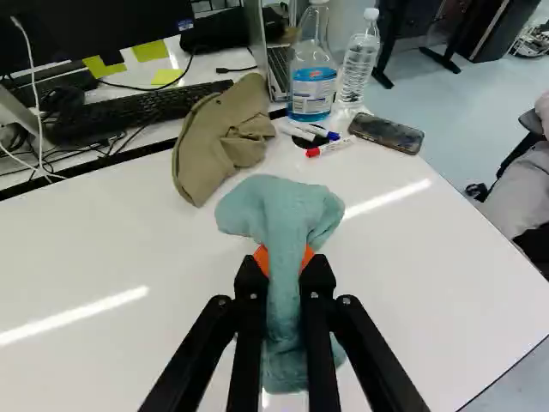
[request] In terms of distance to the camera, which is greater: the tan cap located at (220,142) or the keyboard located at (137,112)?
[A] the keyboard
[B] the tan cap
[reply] A
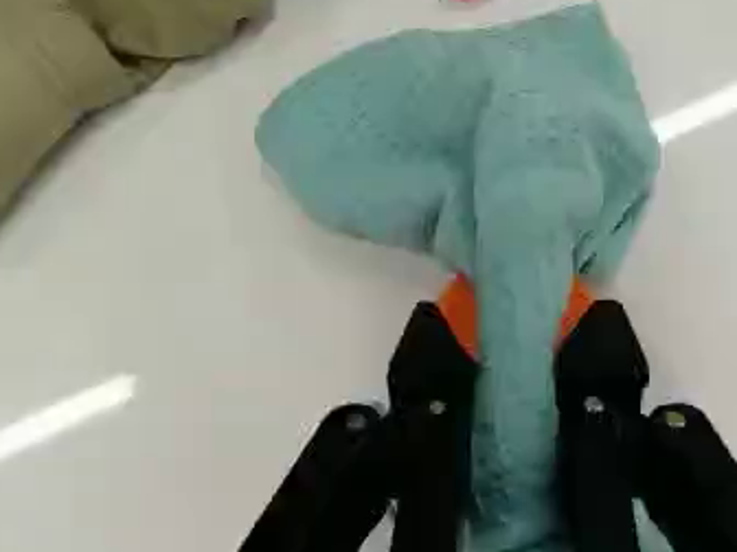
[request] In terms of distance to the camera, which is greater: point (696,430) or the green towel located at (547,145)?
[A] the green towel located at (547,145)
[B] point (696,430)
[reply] A
